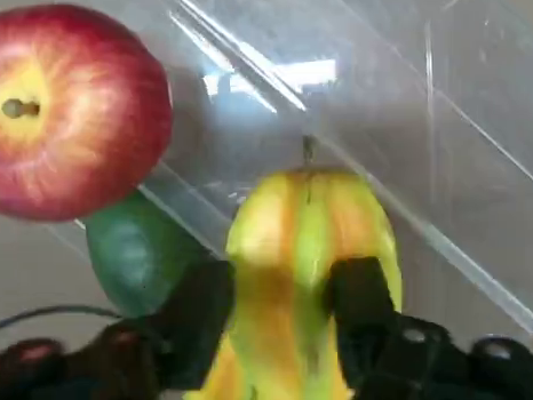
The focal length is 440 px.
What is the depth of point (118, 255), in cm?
22.2
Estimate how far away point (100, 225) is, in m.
0.23
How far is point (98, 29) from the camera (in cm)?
15.1
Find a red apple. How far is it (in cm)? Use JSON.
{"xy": [56, 95], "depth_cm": 14.1}
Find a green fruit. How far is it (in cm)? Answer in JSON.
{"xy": [141, 249], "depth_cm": 22.3}
